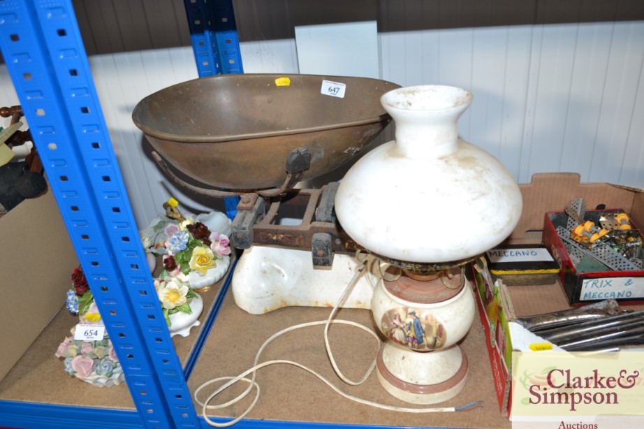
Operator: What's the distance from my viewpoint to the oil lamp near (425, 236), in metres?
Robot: Approx. 0.91 metres.
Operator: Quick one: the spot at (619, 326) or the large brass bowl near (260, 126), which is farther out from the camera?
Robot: The large brass bowl near (260, 126).
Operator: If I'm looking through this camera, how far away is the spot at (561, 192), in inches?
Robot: Approx. 52 inches.
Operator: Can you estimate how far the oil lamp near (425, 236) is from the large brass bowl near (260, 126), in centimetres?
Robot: Approx. 53 centimetres.
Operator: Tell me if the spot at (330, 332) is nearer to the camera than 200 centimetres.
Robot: Yes.
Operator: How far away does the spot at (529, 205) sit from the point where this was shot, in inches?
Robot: Approx. 53 inches.
